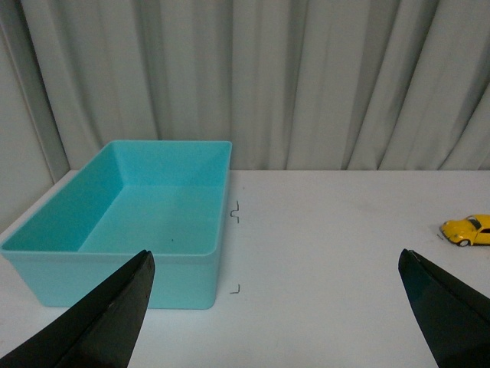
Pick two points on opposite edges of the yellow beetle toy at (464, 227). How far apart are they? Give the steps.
True size ≈ 4.2 cm
Endpoints: (464, 218), (465, 245)
Size in the image = √((465 - 464)² + (245 - 218)²) = 27 px
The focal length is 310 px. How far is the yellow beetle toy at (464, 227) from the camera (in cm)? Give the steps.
Depth = focal length · true size / size in the image = 310 · 4.2 / 27 = 48.2 cm
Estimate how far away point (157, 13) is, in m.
0.508
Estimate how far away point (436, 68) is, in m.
0.552
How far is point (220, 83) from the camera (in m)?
0.568
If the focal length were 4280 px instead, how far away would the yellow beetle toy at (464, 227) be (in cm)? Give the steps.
Depth = focal length · true size / size in the image = 4280 · 4.2 / 27 = 665.8 cm
